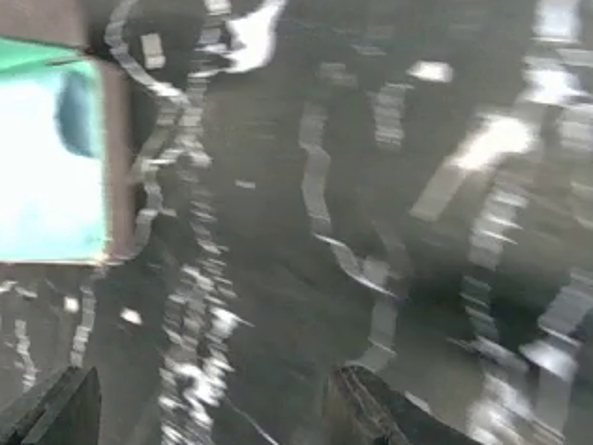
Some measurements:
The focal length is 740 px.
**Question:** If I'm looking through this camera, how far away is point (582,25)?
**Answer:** About 19.4 centimeters.

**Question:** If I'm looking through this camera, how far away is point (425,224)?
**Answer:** About 21.1 centimeters.

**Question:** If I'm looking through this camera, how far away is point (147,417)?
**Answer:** About 25.2 centimeters.

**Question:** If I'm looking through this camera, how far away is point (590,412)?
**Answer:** About 19.6 centimeters.

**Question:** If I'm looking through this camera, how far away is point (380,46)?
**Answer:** About 21.4 centimeters.

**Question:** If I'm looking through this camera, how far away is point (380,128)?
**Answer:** About 21.5 centimeters.

